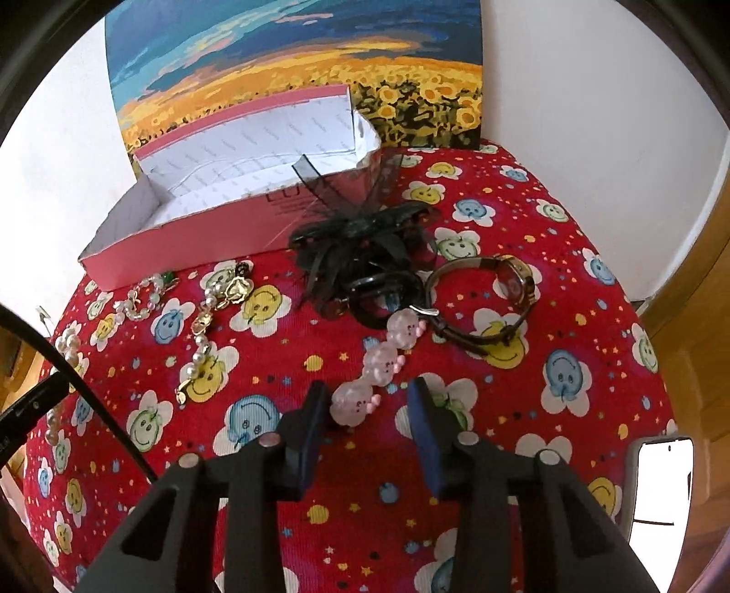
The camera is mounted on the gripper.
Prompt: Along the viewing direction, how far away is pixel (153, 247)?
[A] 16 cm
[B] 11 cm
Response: A

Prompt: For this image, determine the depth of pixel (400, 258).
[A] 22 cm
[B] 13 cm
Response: B

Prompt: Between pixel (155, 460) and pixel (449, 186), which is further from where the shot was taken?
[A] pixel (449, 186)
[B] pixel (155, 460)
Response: A

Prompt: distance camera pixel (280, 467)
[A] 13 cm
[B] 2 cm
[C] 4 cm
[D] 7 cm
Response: D

